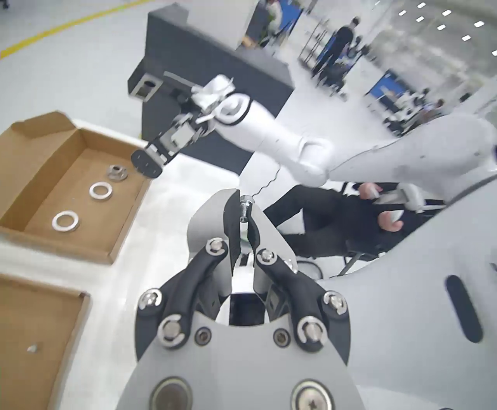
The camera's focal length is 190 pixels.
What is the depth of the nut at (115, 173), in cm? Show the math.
True span ≈ 5.2 cm
Opposite edges: (107, 173), (127, 173)
Span in pixels = 127 - 107 = 20 px
Distance = focal length × true span / span in pixels = 190 × 5.2 / 20 = 49.4 cm
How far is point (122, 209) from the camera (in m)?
0.48
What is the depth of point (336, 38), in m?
3.88
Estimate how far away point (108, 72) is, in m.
1.92
